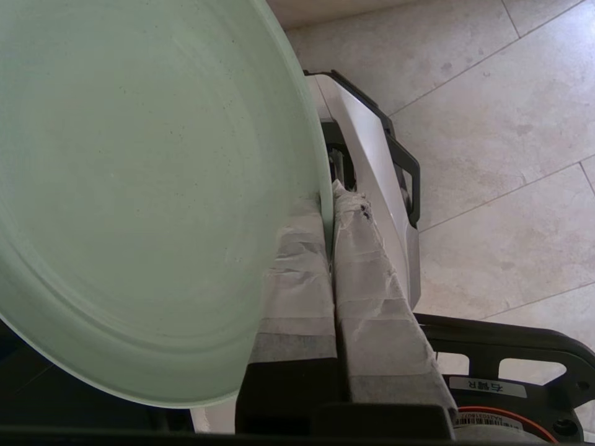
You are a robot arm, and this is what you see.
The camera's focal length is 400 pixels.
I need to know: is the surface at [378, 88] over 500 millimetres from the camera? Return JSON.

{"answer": true}

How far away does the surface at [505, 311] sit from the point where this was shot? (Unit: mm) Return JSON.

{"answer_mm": 1171}

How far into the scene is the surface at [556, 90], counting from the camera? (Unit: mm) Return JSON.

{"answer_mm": 920}

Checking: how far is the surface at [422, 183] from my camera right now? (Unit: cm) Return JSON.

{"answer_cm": 109.6}

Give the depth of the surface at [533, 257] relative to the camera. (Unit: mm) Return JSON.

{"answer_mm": 1084}

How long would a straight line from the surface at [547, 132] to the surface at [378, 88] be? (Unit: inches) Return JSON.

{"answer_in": 16.5}

